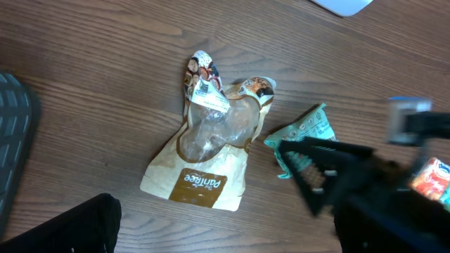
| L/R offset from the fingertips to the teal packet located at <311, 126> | right: 13 cm |
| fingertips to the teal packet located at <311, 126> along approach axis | 25 cm |
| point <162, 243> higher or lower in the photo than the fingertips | lower |
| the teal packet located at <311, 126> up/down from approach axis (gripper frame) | down: 8 cm |
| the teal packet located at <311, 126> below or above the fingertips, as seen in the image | above |
